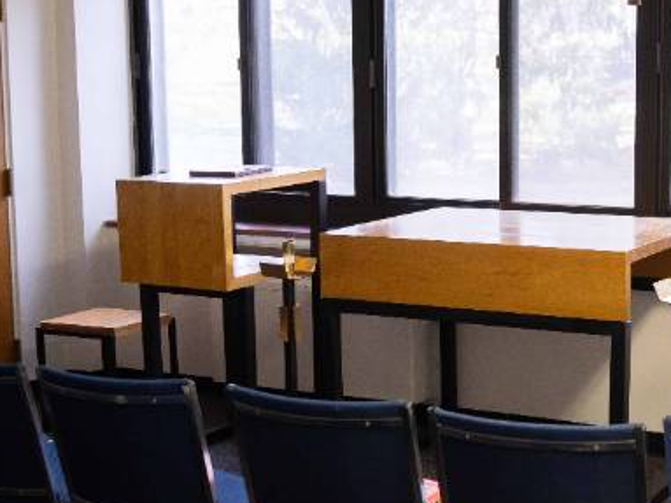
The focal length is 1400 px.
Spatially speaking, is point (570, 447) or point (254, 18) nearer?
point (570, 447)

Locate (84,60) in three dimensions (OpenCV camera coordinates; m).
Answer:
(-1.21, -0.93, 7.06)

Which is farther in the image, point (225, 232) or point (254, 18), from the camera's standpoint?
point (254, 18)

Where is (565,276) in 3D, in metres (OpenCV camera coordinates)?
(0.75, 0.08, 4.50)

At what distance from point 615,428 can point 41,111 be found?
478 cm

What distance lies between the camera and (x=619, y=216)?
5542mm

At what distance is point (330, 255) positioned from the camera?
16.4 feet

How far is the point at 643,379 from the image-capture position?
224 inches

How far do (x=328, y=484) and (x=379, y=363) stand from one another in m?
3.12

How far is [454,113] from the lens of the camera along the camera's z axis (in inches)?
253

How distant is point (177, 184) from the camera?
5.58 m

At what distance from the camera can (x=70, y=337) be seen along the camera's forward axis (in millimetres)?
7093

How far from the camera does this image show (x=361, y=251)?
496cm

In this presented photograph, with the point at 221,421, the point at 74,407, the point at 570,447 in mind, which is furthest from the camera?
the point at 221,421

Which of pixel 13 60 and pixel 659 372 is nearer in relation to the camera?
pixel 659 372

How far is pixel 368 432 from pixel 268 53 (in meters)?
4.17

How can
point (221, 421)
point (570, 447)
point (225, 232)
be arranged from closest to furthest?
point (570, 447)
point (225, 232)
point (221, 421)

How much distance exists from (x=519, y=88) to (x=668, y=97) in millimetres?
726

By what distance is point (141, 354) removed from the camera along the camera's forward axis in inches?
287

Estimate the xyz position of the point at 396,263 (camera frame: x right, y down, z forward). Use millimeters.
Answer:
(215, 43, 4893)

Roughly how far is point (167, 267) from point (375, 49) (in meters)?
1.58

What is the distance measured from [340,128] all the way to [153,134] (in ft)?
3.71

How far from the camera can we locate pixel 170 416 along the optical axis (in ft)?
11.0
